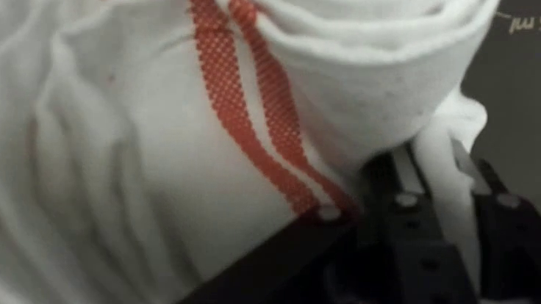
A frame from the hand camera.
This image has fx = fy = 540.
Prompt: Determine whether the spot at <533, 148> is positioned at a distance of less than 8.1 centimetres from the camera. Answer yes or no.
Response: No

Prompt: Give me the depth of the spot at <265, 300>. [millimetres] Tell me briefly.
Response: From the lens, the spot at <265, 300> is about 96 millimetres away.

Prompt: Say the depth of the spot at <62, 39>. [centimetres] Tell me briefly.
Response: Relative to the camera, the spot at <62, 39> sits at a depth of 13.4 centimetres.

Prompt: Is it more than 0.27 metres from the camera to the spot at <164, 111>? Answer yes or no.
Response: No

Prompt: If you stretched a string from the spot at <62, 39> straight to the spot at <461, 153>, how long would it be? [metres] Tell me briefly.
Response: Taking depth into account, the spot at <62, 39> and the spot at <461, 153> are 0.110 metres apart.

